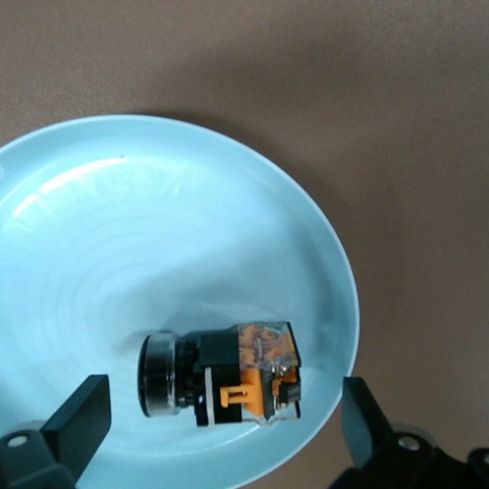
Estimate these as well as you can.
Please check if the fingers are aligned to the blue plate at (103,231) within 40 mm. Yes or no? No
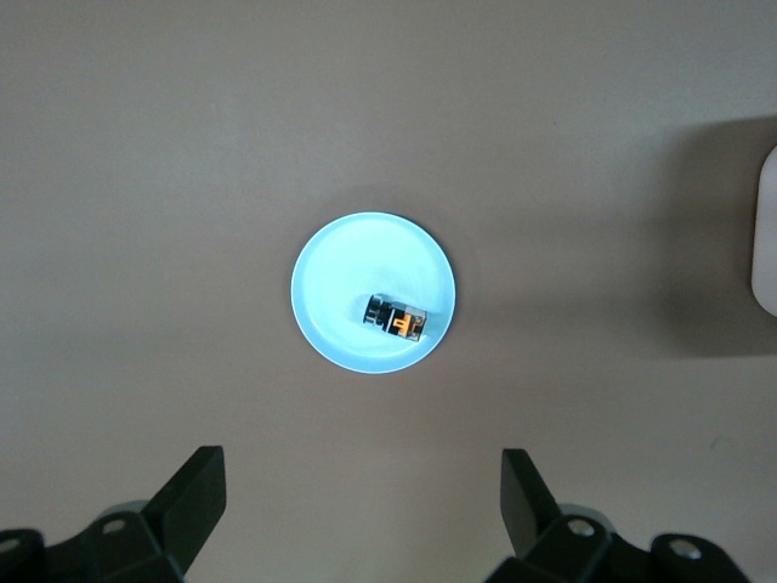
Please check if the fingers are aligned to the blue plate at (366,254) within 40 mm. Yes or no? No
